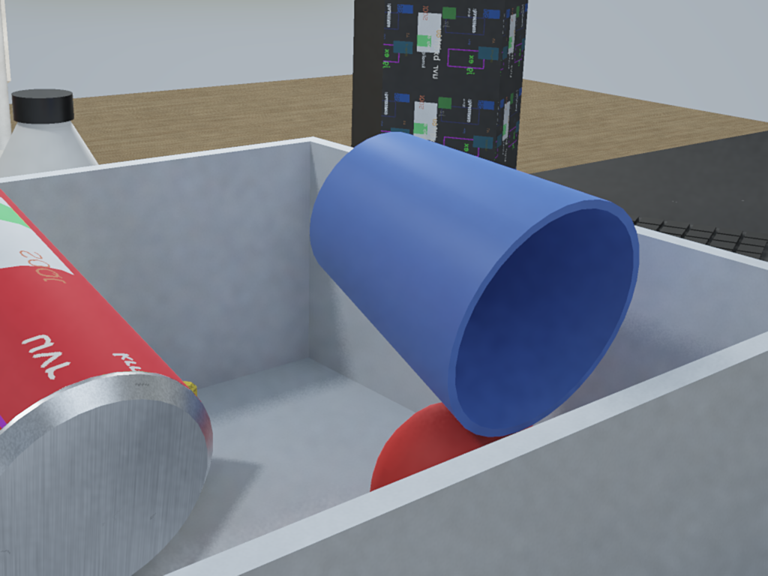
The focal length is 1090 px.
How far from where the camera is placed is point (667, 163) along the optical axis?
1.091m

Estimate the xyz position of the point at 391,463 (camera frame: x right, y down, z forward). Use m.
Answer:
(0.003, 0.059, 0.364)

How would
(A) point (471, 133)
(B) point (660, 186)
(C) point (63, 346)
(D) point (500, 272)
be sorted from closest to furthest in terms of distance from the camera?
1. (C) point (63, 346)
2. (D) point (500, 272)
3. (A) point (471, 133)
4. (B) point (660, 186)

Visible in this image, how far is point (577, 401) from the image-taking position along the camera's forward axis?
44.1cm

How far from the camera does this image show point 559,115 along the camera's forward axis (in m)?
5.037

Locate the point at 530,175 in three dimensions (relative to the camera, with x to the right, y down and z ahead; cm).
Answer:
(4.7, -3.6, 34.9)

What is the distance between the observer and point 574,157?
416.5 centimetres

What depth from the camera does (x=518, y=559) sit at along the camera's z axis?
244 millimetres

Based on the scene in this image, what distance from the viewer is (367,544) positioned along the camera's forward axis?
0.684 feet

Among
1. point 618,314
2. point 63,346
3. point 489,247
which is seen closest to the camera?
point 63,346

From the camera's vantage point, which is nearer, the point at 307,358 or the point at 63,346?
the point at 63,346

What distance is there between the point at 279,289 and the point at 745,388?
30.5cm

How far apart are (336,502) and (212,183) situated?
0.543 feet

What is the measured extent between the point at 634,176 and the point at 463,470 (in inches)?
33.26

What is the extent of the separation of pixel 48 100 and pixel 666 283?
320 mm

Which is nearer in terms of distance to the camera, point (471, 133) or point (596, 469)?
point (596, 469)

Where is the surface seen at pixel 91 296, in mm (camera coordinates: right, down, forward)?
(-72, 2, 269)

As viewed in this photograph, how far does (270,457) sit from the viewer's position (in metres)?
0.474

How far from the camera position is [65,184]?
0.464 metres

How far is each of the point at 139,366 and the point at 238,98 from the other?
510.1 cm

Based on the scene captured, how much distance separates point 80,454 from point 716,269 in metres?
0.236

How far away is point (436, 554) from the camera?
22.4 cm

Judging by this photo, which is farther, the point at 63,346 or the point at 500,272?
the point at 500,272
